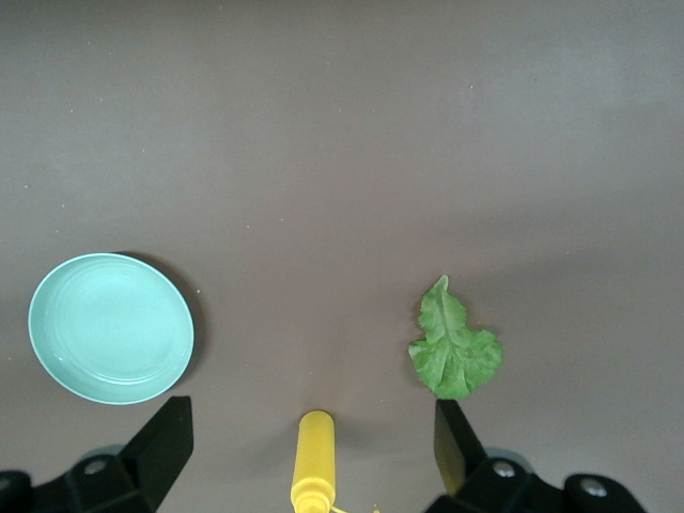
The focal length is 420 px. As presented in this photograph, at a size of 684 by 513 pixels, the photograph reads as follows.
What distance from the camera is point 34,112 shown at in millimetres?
475

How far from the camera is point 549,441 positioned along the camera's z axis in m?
0.596

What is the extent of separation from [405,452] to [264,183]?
1.385ft

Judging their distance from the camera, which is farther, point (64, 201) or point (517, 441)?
point (517, 441)

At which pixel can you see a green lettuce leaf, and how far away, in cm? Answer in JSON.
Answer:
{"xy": [454, 346], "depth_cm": 54.6}

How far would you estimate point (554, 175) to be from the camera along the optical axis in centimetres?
51.6

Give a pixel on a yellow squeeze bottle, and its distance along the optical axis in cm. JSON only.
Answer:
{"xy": [312, 461], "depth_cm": 46.6}

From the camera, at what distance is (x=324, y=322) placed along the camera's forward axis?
1.782ft

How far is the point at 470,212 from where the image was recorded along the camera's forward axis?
0.521m

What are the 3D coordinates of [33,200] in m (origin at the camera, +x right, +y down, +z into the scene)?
(-0.377, -0.070, 0.496)

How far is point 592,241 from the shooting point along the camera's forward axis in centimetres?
53.6

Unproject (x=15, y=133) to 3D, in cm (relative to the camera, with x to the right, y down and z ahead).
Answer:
(-38.5, -14.7, 47.9)

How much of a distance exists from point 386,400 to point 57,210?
0.487m

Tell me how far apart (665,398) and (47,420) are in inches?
34.05

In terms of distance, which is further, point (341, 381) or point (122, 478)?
point (341, 381)

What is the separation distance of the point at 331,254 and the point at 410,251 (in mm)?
101

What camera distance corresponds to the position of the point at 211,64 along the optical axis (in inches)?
18.60

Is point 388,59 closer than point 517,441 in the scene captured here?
Yes

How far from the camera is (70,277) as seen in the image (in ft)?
1.651
